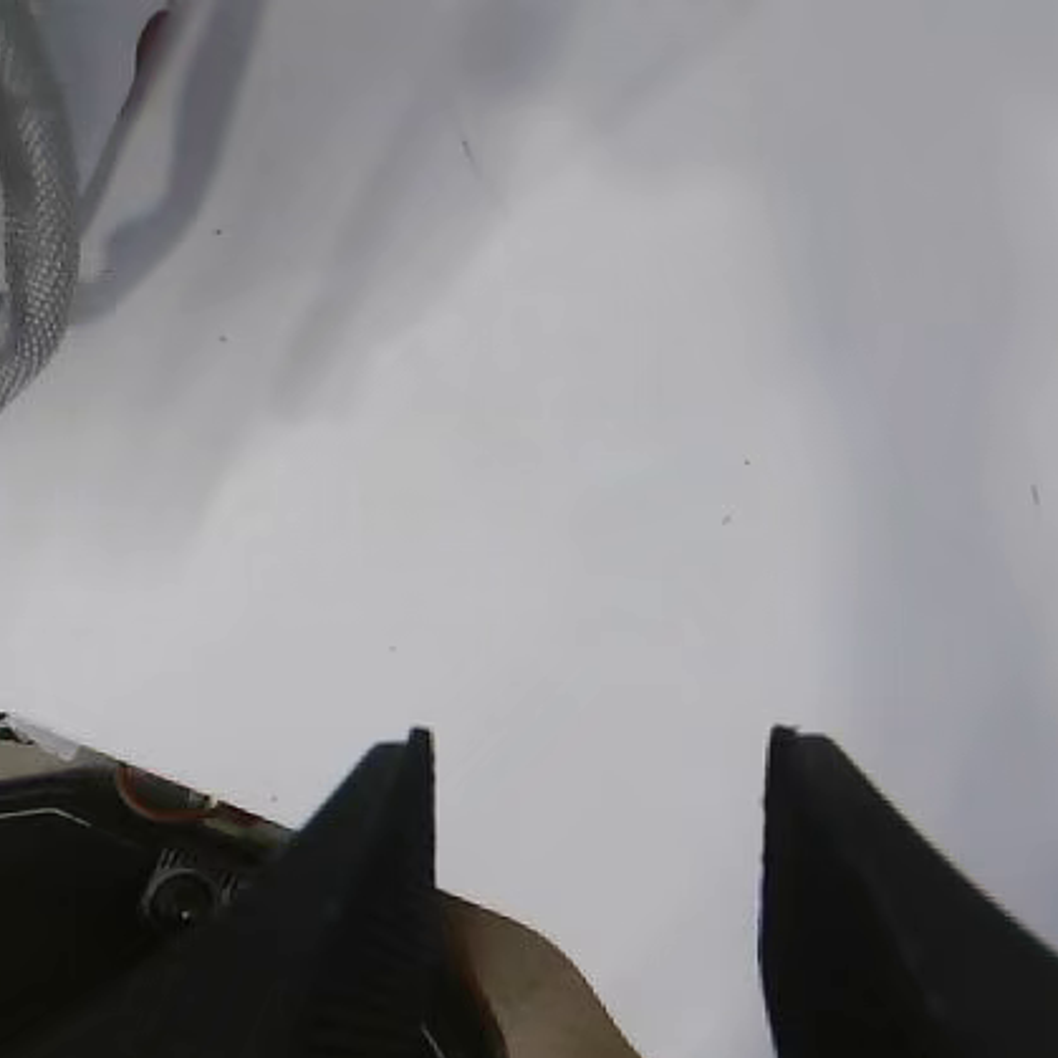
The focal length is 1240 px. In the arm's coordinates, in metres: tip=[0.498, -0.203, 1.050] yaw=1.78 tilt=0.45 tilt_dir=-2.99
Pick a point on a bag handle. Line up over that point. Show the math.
Bag handle: at (41, 273)
Going straight down, the gripper lands at: (555, 668)
Gap right in the image: about -0.119 m
Gap up in the image: about 0.097 m
Image right, in the arm's axes = (cos(yaw), sin(yaw)) = (cos(1.78), sin(1.78)) = (-0.208, 0.978)
Image up, in the arm's axes = (-sin(yaw), cos(yaw)) = (-0.978, -0.208)
Move = gap right * image right + gap up * image up = -0.119 * (-0.208, 0.978) + 0.097 * (-0.978, -0.208) = (-0.070, -0.137) m
New position = tip + move = (0.498, -0.203) + (-0.070, -0.137) = (0.428, -0.340) m
Length of the move = sqrt((-0.070)^2 + (-0.137)^2) = 0.154 m
Lined up already (within 0.02 m)? 0.154 >= 0.02, so no
